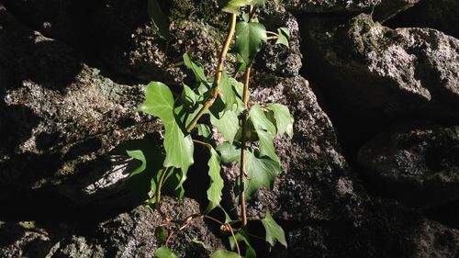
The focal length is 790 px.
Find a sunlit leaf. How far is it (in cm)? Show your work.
Location: (171, 126)
Edges: (151, 83), (184, 177)
Span in pixels = sqrt((184 - 151)**2 + (177 - 83)**2) = 100 px
Real span ~ 8.8 cm
Distance = focal length * real span / span in pixels = 790 * 8.8 / 100 = 69.5 cm
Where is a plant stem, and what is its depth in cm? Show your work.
Location: (244, 146)
Edges: (242, 225), (248, 67)
Span in pixels = sqrt((248 - 242)**2 + (225 - 67)**2) = 158 px
Real span ~ 15.7 cm
Distance = focal length * real span / span in pixels = 790 * 15.7 / 158 = 78.5 cm
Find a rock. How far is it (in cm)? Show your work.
Location: (142, 234)
Edges: (54, 251), (207, 227)
Span in pixels = sqrt((207 - 54)**2 + (251 - 227)**2) = 155 px
Real span ~ 16.6 cm
Distance = focal length * real span / span in pixels = 790 * 16.6 / 155 = 84.6 cm
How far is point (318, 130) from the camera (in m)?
0.900
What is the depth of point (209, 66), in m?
0.867
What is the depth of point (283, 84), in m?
0.904
